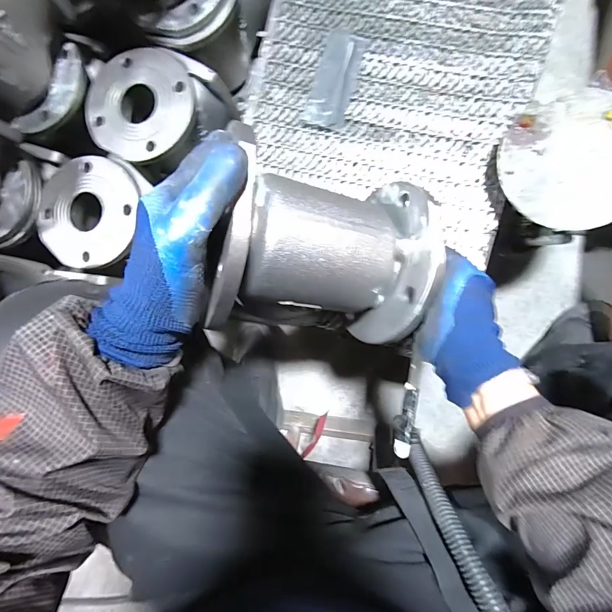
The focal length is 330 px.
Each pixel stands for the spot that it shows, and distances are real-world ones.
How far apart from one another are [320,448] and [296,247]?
0.524m

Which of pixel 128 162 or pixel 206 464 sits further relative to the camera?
pixel 128 162

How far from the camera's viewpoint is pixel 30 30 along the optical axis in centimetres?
44.6

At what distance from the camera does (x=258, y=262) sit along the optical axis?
0.887ft

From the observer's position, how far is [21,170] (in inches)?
20.34

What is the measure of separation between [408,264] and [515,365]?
127 millimetres

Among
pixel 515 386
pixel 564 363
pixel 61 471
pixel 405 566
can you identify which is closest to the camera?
pixel 61 471

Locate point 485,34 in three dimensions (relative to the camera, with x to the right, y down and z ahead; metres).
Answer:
(0.244, -0.368, 0.444)

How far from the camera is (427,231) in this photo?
1.000 feet

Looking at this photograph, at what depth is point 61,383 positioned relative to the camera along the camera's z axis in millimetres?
189

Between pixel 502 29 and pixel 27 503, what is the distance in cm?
69.2

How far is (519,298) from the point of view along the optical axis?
0.618m

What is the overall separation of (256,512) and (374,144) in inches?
18.75

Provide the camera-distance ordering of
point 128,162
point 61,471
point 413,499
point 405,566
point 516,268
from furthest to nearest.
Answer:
1. point 516,268
2. point 128,162
3. point 413,499
4. point 405,566
5. point 61,471

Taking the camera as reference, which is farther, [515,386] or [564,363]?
[564,363]

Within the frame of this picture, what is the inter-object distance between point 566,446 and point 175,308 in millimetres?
269

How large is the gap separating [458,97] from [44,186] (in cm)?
65.3

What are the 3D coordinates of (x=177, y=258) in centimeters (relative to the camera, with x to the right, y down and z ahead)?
(-7.5, -2.8, 19.1)

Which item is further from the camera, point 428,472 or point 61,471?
point 428,472

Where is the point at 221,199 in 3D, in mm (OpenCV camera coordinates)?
(-51, -65, 198)

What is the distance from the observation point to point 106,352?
0.657 ft

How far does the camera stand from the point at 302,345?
2.226 ft

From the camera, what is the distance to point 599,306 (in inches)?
21.93
